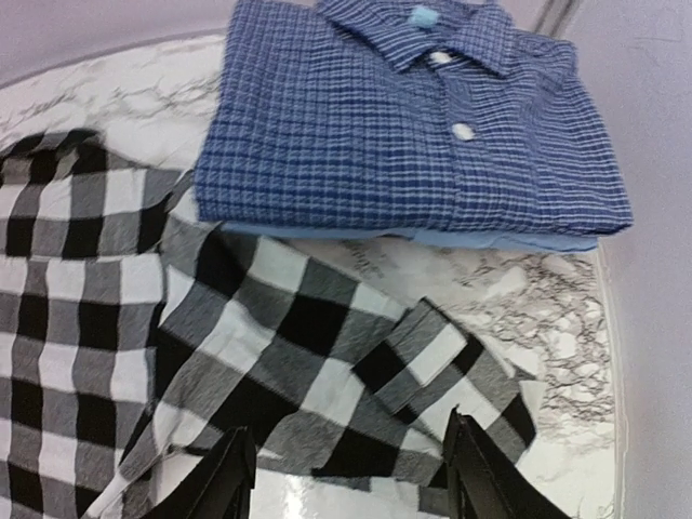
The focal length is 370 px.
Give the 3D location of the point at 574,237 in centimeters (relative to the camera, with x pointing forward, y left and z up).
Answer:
(22.7, -16.8, 1.4)

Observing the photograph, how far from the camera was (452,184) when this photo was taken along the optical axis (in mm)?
195

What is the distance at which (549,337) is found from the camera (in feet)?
0.846

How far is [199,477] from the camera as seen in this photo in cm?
6.6

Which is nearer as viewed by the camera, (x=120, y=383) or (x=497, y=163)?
(x=497, y=163)

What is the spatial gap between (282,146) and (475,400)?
7.75 inches

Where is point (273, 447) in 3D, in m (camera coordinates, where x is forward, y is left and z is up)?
(0.225, 0.043, -0.127)

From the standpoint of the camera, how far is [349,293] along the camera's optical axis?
264mm

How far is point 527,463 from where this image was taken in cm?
22.6

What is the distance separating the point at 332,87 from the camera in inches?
8.44

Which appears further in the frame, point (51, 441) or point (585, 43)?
point (585, 43)

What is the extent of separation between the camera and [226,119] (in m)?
0.194

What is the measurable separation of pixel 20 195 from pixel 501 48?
1.505 ft

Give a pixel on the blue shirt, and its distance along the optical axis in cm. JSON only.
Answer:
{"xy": [412, 119], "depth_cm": 21.0}

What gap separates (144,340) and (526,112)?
323 mm

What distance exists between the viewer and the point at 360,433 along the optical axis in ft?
0.746

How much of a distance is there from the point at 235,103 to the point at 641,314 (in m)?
0.344

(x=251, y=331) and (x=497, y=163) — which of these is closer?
(x=497, y=163)
